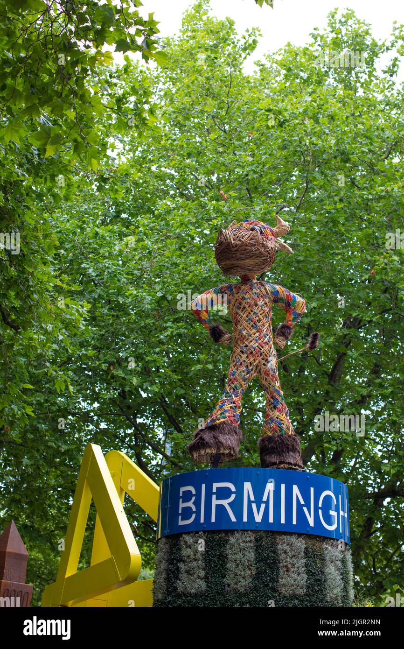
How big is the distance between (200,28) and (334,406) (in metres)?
15.8

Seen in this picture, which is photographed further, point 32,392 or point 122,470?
point 32,392

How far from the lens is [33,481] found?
78.7 feet

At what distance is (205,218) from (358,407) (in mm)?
4907

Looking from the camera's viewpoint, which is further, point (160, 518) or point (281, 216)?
point (281, 216)

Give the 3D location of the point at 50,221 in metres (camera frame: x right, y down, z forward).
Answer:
(-2.92, -1.98, 26.48)

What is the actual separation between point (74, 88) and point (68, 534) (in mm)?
4371

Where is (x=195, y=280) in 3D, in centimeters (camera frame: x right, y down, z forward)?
(-11, -78, 2461)

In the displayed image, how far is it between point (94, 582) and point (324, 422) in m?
12.6

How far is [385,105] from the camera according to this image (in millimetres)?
32156

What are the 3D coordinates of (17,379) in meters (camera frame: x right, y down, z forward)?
(-2.52, 0.75, 18.78)

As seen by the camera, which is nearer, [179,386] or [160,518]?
[160,518]

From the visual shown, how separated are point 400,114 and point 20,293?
15.5 m

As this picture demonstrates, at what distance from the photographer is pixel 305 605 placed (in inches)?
427

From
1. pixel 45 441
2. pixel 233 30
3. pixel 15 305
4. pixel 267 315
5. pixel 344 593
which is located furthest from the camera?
pixel 233 30

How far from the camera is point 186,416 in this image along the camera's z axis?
85.5ft

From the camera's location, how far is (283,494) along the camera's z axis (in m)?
11.3

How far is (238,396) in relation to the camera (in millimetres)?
13352

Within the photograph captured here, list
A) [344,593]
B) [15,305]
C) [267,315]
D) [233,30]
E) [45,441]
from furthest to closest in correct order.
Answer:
[233,30]
[45,441]
[15,305]
[267,315]
[344,593]

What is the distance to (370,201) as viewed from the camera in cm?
2600

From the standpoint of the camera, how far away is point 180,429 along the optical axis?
25.5 metres

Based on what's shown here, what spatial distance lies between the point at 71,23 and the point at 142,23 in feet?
2.25

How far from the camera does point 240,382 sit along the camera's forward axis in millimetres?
13445
